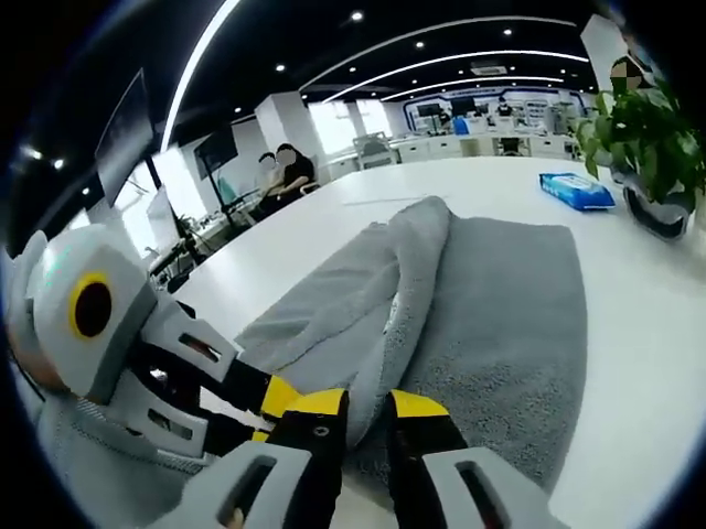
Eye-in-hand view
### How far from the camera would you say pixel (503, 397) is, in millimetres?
Roughly 116 millimetres.

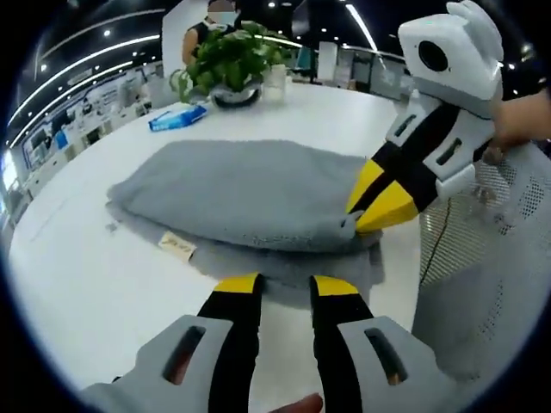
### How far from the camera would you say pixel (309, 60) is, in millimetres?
Roughly 1460 millimetres.

